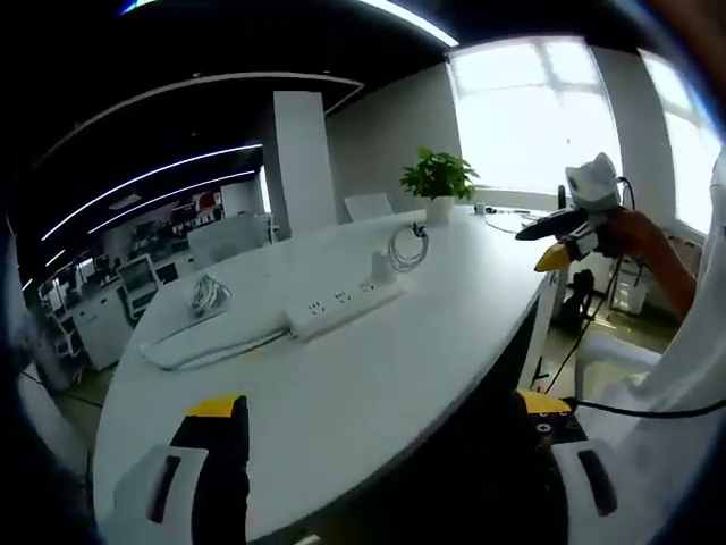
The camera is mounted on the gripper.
> Point to a potted plant.
(x=439, y=178)
> What's nearer the camera in this picture, the white power strip or the point at (x=495, y=212)?
white power strip
> Between the point at (x=313, y=164) and the white oval desk near (x=376, y=386), which is further from where the shot was taken?
point at (x=313, y=164)
> What's the z-distance of the point at (x=190, y=158) from the camera (cm)? A rough figure will do. Number only.
311
